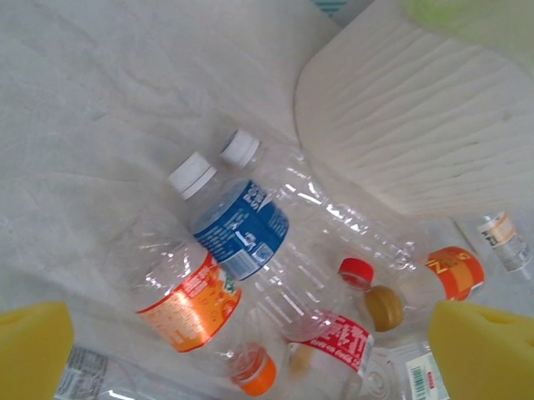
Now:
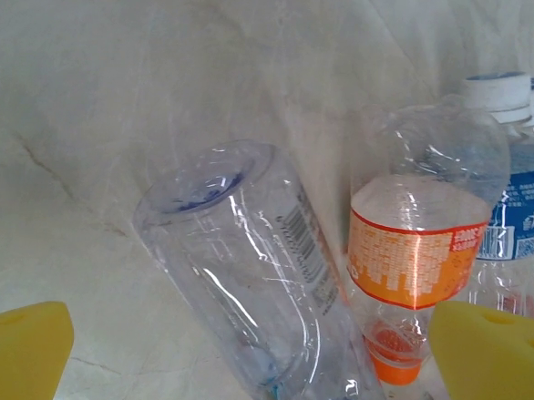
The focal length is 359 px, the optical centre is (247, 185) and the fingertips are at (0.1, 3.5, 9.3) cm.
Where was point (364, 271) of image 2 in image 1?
[172, 339]
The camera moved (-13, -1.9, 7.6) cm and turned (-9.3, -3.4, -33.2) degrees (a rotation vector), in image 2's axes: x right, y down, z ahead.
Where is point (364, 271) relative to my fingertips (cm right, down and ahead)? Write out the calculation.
In image 1: (172, 339)
Lens distortion: small
With the camera's turn undone = (172, 339) rotated by (9.3, 3.4, 33.2) degrees = (144, 220)
Disparity in x = 144 - 364 = -220 px
Pixels from centre = 144 - 247 = -103 px
Depth = (focal length * move right - pixels from centre * move ahead) / disparity = (359 * (-13) - (-103) * 7.6) / (-220) = (-4667 - (-782.8)) / (-220) = -3884.2 / (-220) = 17.7 cm
Right of the camera = (x - centre x) * depth / focal length = (364 - 247) * 17.7 / 359 = 5.8 cm
Down from the camera = (y - centre y) * depth / focal length = (271 - 185) * 17.7 / 359 = 4.2 cm
Offset = (right, down, depth) - fingertips = (5.8, 4.2, 17.7) - (0.1, 3.5, 9.3) = (5.7, 0.7, 8.4) cm
If I closed now, would that point be between the fingertips? no
